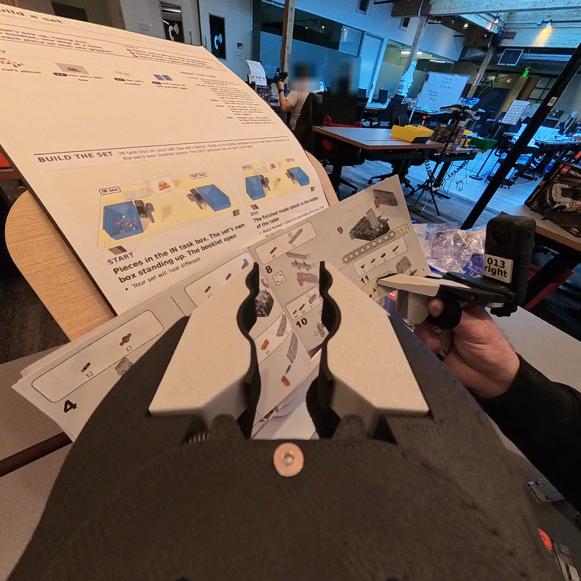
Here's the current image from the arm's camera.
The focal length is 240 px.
How far away does the point at (x=451, y=173) sit from the point where this was shot? Measure in inches. Answer in a sentence. The depth at the point at (x=451, y=173) is 154.0 inches.
Can you tell how far the point at (x=46, y=1) is from the camera? Measure in inches. Answer in a sentence. In camera coordinates, the point at (x=46, y=1) has a depth of 132.7 inches.
the point at (x=394, y=203) further from lens than the point at (x=56, y=184) Yes
For this image, determine the depth of the point at (x=202, y=354). Measure in inches. Answer in a sentence. From the lens, the point at (x=202, y=354) is about 3.0 inches away.
What is the distance between the camera and the point at (x=520, y=10)? Measure in inches. Answer in a sentence. Judging by eye, the point at (x=520, y=10) is 181.4 inches from the camera.
what depth is the point at (x=363, y=339) at
Measure in inches. Answer in a sentence. The camera sees the point at (x=363, y=339) at a depth of 3.3 inches.
